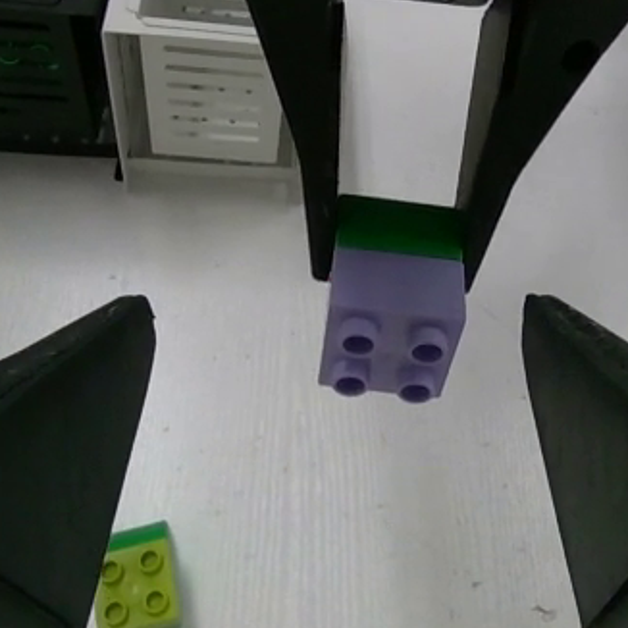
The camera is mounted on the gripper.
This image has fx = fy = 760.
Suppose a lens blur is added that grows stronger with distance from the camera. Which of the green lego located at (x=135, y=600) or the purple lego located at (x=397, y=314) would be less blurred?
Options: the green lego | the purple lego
the purple lego
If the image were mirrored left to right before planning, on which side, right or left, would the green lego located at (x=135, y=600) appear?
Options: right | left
right
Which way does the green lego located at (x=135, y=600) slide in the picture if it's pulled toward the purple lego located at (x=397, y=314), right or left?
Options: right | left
right
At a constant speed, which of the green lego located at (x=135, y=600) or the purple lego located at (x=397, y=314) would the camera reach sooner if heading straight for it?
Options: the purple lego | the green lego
the purple lego
